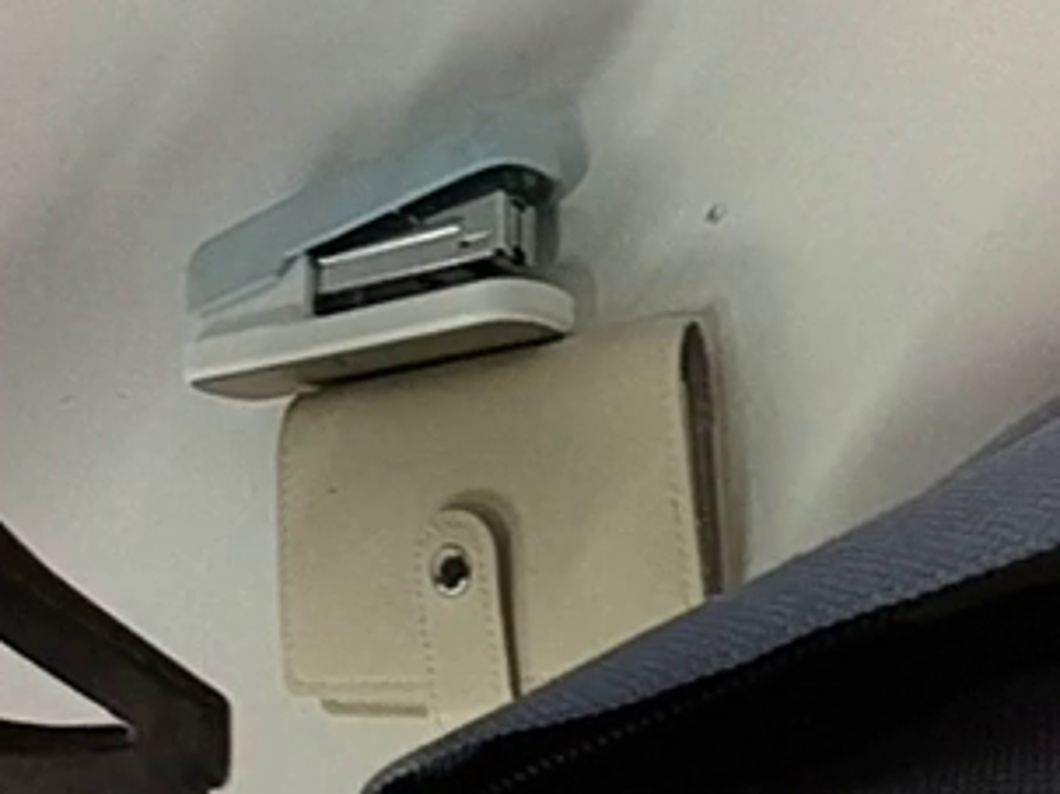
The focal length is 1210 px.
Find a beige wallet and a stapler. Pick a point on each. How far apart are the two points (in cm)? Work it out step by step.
Beige wallet: at (491, 519), depth ≈ 24.3 cm
Stapler: at (414, 257), depth ≈ 26.4 cm
Difference across the image ≈ 5.8 cm
Depth difference = 26.4 − 24.3 = 2.1 cm
Distance = √(difference across the image² + depth difference²) = √(5.8² + 2.1²) = 6.2 cm
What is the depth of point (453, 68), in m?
0.300
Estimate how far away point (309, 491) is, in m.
0.268
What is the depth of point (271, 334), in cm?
27.4
